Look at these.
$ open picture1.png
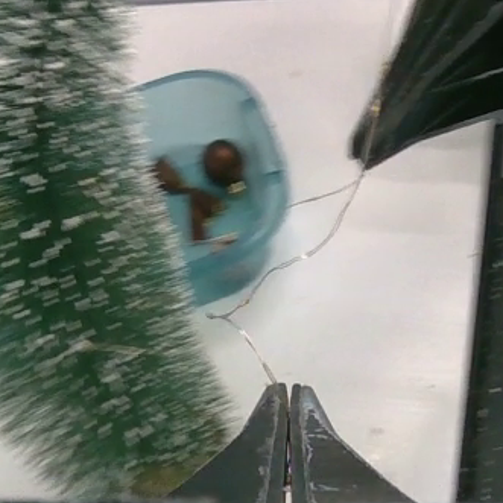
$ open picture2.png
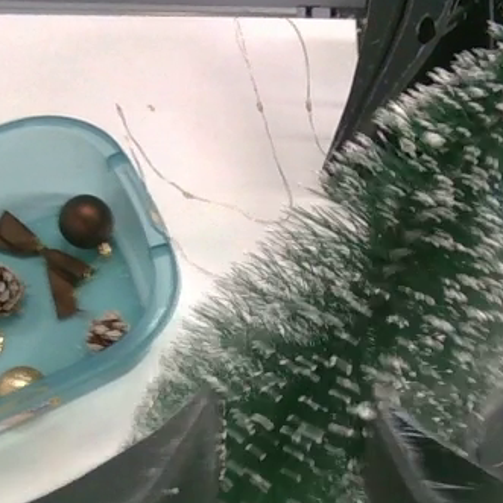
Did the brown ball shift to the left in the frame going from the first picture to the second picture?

yes

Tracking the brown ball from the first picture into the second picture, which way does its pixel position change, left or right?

left

